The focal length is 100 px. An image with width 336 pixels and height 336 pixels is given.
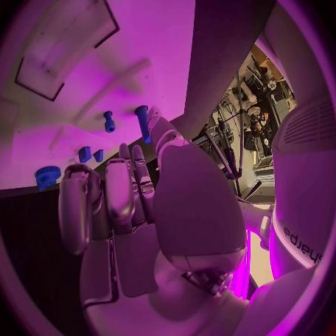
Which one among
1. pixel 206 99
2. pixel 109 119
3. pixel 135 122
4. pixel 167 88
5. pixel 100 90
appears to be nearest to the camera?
pixel 100 90

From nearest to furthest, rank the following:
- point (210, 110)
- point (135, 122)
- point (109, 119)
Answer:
point (109, 119) < point (135, 122) < point (210, 110)

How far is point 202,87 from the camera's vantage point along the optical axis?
168 millimetres

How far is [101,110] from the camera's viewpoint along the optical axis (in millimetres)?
94

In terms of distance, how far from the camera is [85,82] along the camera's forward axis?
5.9cm

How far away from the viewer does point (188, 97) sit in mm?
180

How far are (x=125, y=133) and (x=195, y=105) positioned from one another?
17.6cm

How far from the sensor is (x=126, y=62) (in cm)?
6.8

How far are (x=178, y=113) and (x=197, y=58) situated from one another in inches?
4.86

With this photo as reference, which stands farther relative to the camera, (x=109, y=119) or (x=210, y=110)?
(x=210, y=110)

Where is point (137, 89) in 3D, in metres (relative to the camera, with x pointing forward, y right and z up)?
(0.100, -0.036, 0.075)

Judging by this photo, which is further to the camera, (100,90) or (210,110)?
(210,110)

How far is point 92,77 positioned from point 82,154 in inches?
4.57

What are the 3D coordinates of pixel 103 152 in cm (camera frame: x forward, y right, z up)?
(19.4, -14.6, 2.7)

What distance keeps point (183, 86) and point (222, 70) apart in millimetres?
87

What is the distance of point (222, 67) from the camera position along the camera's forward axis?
0.125 metres

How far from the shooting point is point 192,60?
0.325 feet

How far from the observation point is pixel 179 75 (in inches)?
4.50

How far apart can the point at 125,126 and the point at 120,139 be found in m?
0.046

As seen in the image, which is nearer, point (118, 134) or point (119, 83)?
point (119, 83)

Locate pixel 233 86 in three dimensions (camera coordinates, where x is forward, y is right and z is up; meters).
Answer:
(1.591, 1.455, 1.401)

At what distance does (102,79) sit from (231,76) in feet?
0.780

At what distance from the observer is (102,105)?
8.9 cm
